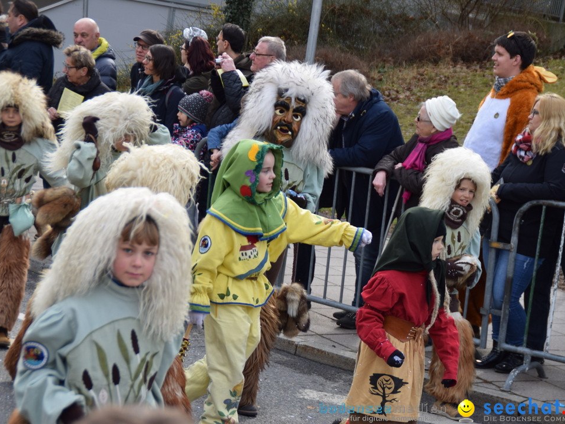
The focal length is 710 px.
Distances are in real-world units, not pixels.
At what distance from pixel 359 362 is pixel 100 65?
17.5ft

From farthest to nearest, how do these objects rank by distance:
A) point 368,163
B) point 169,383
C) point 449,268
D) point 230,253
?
point 368,163
point 449,268
point 230,253
point 169,383

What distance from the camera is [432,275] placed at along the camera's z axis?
3.82 metres

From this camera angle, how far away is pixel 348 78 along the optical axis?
20.5ft

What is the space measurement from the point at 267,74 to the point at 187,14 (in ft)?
54.1

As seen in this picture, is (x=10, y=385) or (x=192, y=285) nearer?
(x=192, y=285)

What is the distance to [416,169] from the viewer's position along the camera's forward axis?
5.68m

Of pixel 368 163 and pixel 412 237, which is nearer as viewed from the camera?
pixel 412 237

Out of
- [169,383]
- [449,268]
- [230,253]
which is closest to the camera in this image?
[169,383]

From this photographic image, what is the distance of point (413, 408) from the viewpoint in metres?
3.85

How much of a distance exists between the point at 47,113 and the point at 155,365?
3.08 metres

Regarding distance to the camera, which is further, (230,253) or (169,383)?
(230,253)

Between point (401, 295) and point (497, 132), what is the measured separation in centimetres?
276

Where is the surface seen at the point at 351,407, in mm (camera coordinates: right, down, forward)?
(378, 1067, 3894)

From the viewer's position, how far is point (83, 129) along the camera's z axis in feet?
15.0

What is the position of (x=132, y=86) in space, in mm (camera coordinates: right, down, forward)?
(-1811, -1514, 8556)

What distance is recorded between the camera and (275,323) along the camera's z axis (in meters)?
4.39

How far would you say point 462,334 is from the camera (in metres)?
4.87

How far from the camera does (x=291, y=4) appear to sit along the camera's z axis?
63.4 feet

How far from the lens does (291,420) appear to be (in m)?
4.47

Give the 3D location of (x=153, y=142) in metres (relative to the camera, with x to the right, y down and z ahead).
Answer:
(-0.87, -0.47, 4.78)

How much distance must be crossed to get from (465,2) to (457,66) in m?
2.27

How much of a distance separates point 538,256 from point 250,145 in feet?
8.86
